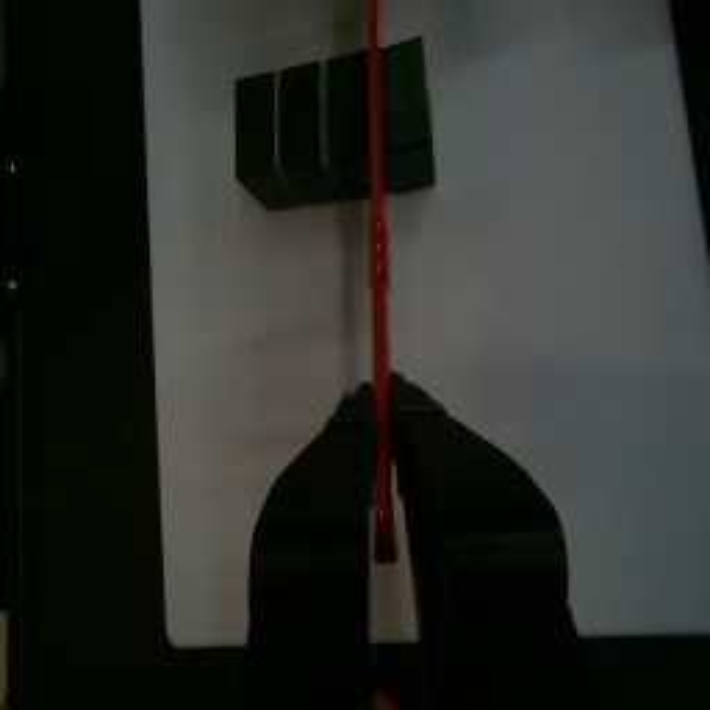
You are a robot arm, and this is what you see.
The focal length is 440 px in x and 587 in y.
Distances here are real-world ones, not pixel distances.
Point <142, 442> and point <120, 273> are 2.9 inches apart.
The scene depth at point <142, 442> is 9.2 inches.
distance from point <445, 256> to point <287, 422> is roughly 3.8 inches
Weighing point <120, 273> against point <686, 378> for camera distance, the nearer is point <686, 378>.
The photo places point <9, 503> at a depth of 9.7 inches.
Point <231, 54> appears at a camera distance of 9.2 inches.
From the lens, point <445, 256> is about 8.0 inches away.
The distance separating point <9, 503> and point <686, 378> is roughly 13.7 inches.
